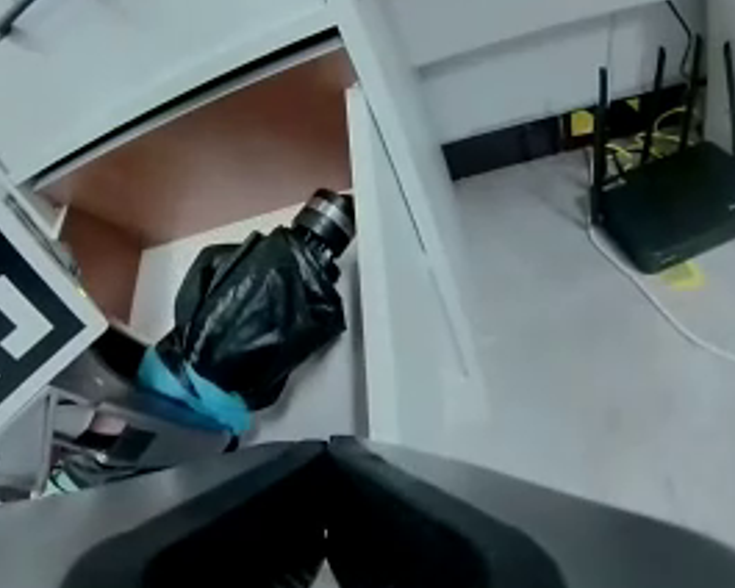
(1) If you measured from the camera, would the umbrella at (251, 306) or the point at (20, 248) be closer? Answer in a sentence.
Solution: That would be the point at (20, 248).
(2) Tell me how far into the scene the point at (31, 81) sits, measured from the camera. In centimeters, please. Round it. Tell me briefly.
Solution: Close to 21 cm.
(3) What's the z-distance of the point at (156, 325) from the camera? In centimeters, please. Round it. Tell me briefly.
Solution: 35 cm, roughly.
